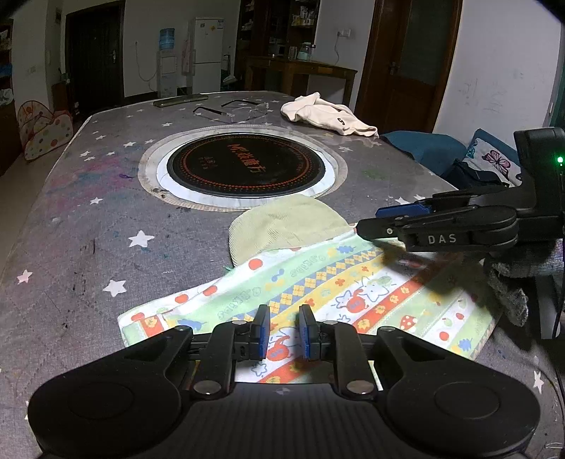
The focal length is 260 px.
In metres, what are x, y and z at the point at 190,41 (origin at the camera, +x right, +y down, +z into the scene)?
(-1.508, -3.335, 3.046)

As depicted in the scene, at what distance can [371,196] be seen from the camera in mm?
330

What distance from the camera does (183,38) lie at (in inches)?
120.06

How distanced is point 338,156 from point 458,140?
5.435ft

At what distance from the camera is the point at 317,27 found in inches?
85.12

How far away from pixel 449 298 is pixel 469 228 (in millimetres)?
74

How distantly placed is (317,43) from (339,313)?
315.2 centimetres

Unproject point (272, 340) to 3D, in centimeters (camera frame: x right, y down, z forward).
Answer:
(-0.7, 5.4, 14.6)

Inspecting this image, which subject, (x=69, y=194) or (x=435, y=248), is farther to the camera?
(x=69, y=194)

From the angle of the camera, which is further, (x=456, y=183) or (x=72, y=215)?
(x=456, y=183)

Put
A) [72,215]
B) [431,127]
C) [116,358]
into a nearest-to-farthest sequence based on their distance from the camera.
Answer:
1. [116,358]
2. [72,215]
3. [431,127]

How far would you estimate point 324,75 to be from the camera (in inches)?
76.79

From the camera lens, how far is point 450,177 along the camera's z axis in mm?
1060

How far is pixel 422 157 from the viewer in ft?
3.523

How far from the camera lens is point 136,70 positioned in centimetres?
310.9

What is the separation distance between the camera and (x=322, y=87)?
8.174 ft

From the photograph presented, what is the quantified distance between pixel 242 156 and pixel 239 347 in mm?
343

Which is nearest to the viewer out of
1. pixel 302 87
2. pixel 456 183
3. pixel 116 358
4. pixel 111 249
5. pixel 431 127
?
pixel 116 358

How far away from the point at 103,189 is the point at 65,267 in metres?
0.142

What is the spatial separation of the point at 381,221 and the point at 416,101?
2335mm

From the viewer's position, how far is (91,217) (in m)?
0.238

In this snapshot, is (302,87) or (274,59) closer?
(274,59)

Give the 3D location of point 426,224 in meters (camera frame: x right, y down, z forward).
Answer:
(0.102, -0.017, 0.168)
